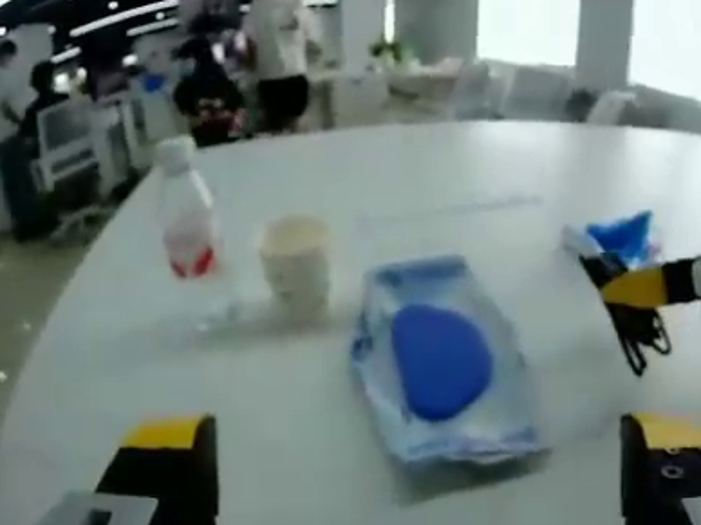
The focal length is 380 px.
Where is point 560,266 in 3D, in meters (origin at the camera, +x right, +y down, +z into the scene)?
(0.241, 0.005, 0.394)

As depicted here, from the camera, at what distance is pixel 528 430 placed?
22.1 cm

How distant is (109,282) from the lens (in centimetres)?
43.6

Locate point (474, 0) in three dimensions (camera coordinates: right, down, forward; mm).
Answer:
(1349, -3167, 3653)

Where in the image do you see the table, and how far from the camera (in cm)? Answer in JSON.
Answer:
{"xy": [421, 161], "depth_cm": 74.8}

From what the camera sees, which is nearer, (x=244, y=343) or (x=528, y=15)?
(x=244, y=343)

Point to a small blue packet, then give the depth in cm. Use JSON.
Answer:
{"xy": [615, 233], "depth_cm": 38.4}

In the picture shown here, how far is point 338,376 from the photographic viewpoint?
0.965 feet

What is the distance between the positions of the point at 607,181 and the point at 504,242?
39.9 cm

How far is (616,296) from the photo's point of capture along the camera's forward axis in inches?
7.54

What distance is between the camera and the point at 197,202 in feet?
0.965

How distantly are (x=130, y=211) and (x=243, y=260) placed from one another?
35.4 centimetres

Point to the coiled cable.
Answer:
(640, 336)

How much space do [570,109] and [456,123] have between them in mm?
1669

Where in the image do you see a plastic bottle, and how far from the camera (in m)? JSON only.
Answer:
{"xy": [186, 215], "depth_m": 0.290}

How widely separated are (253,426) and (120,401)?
132 mm

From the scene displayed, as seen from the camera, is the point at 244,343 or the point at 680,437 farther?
the point at 244,343

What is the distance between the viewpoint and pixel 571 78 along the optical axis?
203.2 cm

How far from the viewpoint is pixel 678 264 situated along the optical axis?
0.156 metres

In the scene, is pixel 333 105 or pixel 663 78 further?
pixel 333 105

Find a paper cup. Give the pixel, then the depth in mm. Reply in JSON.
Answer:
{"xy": [297, 262], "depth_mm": 311}

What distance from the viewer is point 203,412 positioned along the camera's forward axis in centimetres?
26.7
